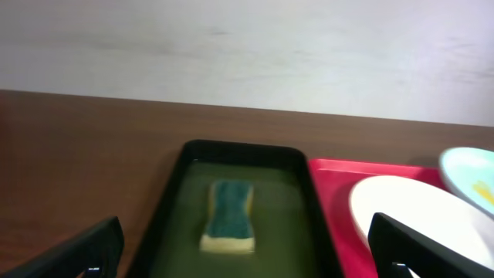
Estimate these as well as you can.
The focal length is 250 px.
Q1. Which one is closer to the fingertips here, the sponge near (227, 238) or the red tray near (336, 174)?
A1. the sponge

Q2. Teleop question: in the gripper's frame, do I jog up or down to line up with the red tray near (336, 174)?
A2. down

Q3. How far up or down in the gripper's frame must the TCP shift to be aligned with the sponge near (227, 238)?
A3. down by 132 mm

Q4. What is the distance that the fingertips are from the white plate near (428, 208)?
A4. 370 mm

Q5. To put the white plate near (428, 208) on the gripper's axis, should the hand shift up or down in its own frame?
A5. down

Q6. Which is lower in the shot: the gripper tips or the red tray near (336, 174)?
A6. the gripper tips

